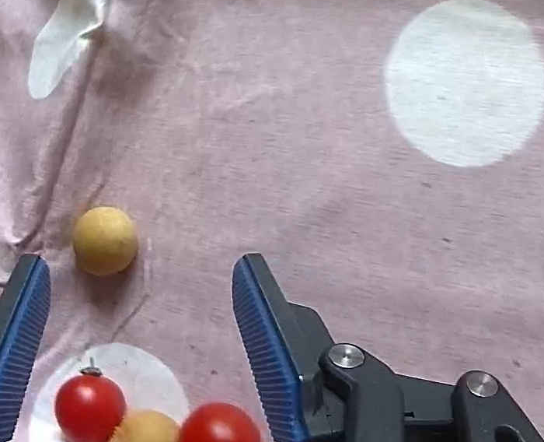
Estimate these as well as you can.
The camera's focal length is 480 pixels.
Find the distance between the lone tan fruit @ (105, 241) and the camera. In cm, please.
17.5 cm.

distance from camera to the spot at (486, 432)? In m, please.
0.070 m.

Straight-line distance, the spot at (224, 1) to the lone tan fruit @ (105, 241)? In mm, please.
122 mm.

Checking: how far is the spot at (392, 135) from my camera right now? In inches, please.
7.0 in.

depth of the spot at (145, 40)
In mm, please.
198 mm.

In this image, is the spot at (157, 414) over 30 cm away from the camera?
Nope.

